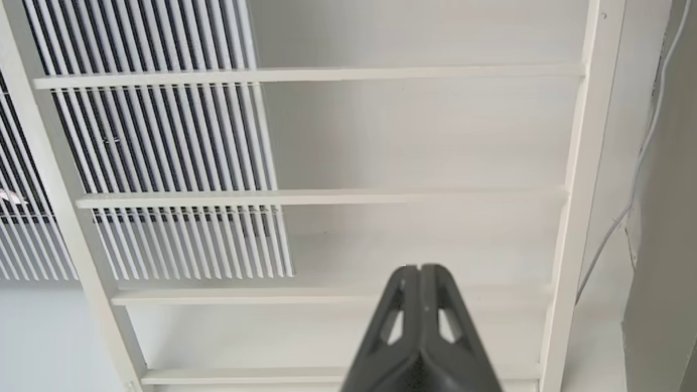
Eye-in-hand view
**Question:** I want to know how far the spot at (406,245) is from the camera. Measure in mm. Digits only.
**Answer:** 1075

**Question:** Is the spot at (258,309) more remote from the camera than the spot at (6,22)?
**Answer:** Yes.

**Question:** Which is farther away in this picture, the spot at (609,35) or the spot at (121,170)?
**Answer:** spot at (121,170)

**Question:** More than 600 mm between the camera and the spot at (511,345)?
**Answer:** Yes.

